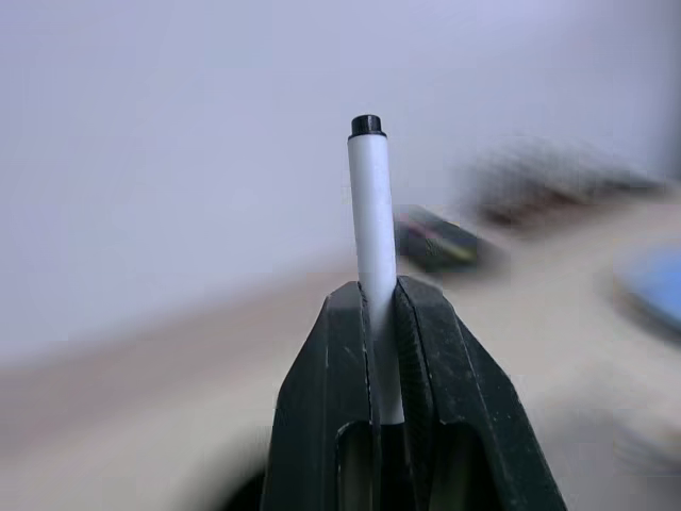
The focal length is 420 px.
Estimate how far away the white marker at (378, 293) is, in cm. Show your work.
Physical size ≈ 7.0 cm
Edges: (365, 115), (389, 424)
Apparent size = √((389 - 365)² + (424 - 115)²) = 310 px
Depth = focal length · physical size / apparent size = 420 · 7.0 / 310 = 9.5 cm
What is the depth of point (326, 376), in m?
0.065
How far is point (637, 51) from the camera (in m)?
0.842
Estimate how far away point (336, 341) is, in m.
0.071
